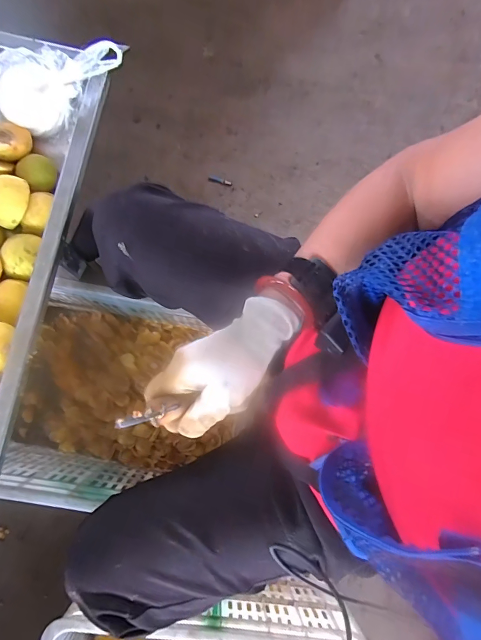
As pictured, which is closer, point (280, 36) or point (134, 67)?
point (134, 67)

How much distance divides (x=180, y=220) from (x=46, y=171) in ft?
0.740

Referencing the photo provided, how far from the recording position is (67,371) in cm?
81.6

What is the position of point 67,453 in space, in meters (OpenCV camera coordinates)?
(-0.393, 0.304, 0.805)

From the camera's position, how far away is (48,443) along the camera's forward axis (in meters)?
0.813

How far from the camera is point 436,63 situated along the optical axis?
111.3cm

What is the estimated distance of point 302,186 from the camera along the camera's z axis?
0.970m

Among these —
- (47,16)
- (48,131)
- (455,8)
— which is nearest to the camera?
(48,131)

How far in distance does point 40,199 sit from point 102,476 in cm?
49.3

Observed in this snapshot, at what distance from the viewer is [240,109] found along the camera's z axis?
1.053m

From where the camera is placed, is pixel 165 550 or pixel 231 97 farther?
pixel 231 97

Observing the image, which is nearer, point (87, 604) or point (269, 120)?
point (87, 604)

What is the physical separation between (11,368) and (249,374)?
0.295 m

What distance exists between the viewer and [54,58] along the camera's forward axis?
46.9 centimetres

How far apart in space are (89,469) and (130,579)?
0.311m

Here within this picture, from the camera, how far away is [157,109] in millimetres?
1015

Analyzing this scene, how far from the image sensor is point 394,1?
3.740 feet

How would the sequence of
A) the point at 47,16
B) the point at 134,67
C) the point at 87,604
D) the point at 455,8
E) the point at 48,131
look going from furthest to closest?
the point at 47,16 → the point at 455,8 → the point at 134,67 → the point at 48,131 → the point at 87,604

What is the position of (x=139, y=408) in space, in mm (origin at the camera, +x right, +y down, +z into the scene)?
(-216, 190, 757)

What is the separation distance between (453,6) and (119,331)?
4.565 ft

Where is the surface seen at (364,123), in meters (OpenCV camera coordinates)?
(0.348, -0.551, 1.004)

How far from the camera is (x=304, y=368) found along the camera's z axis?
0.399 m

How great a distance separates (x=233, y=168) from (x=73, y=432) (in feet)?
2.588
